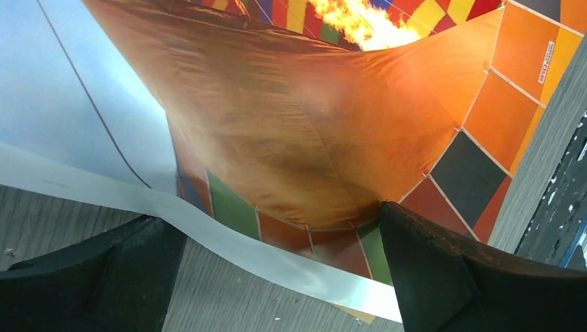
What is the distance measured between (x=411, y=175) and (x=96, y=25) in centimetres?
15.7

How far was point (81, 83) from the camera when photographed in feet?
0.376

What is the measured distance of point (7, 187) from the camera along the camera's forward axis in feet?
0.406

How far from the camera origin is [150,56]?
0.120 m

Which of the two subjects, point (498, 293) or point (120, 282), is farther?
point (120, 282)

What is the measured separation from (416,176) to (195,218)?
0.117 m

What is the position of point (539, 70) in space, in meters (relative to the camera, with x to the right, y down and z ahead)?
(0.152, -0.059, 0.202)

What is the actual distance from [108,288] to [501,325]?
9.1 cm

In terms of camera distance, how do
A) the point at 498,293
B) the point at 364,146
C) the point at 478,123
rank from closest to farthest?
1. the point at 498,293
2. the point at 364,146
3. the point at 478,123

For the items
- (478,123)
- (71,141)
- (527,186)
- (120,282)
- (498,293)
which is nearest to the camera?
(498,293)

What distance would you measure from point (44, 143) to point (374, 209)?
0.146m

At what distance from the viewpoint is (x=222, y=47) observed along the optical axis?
12.7 centimetres

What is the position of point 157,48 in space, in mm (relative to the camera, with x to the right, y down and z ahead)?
(-51, -44, 120)

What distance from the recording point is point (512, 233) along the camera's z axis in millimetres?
243

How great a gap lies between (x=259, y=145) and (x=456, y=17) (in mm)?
120

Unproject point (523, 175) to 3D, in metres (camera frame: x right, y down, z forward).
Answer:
(0.163, 0.006, 0.232)

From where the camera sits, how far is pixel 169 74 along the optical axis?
12.4 centimetres

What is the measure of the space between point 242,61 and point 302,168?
0.172 feet

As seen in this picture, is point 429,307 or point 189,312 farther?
point 189,312

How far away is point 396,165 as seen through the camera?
0.169 m

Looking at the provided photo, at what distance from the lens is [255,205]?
0.144 metres

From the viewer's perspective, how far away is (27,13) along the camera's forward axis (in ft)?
0.346

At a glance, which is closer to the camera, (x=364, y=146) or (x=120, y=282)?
(x=120, y=282)
